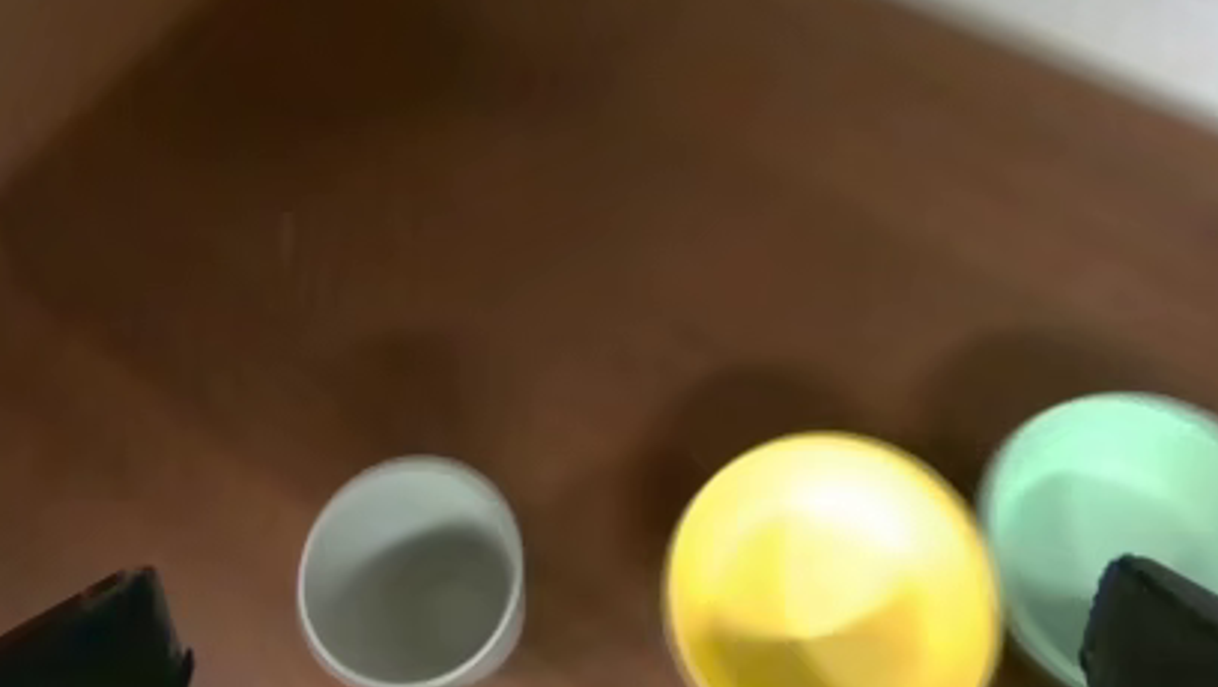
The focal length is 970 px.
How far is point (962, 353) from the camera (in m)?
0.450
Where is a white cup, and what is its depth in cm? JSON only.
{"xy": [413, 551], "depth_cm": 39.7}
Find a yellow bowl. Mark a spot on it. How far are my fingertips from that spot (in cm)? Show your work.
Where the fingertips would meet: pixel (634, 617), depth ~ 9.5 cm
Yellow bowl: pixel (831, 598), depth ~ 39.7 cm
Forward = object depth - fingertip depth = 39.7 - 9.5 = 30.2 cm
Right of the fingertips ~ 7.8 cm
Down from the fingertips ~ 9.9 cm
Distance = sqrt(forward**2 + right**2 + down**2) = sqrt(30.2**2 + 7.8**2 + 9.9**2) = 32.7 cm
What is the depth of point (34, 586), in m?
0.414
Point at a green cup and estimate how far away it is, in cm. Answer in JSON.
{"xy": [1129, 476], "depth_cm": 41.5}
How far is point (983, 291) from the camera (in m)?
0.467
